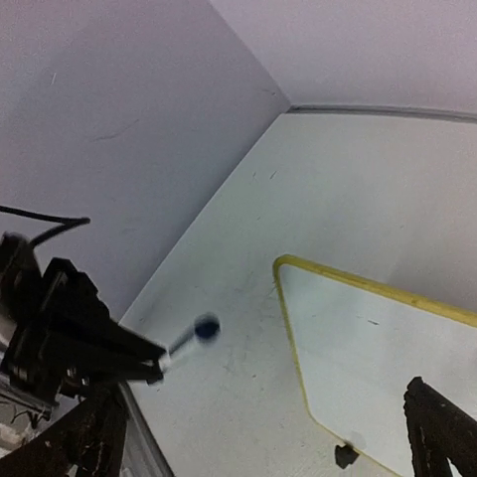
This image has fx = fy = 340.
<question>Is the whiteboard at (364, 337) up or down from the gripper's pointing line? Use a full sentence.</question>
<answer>In the gripper's own frame, the vertical direction toward the whiteboard at (364, 337) is down.</answer>
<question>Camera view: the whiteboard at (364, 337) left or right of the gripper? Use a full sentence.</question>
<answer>With respect to the fingers, the whiteboard at (364, 337) is located on the right.</answer>
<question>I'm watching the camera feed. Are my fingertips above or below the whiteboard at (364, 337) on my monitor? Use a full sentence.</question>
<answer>In the picture, the fingertips are below the whiteboard at (364, 337).</answer>
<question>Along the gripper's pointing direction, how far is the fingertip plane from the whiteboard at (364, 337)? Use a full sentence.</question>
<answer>The fingertips would draw even with the whiteboard at (364, 337) after a forward move of 10.2 centimeters.</answer>
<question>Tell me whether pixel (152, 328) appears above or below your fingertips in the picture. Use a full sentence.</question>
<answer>In the picture, pixel (152, 328) is above the fingertips.</answer>
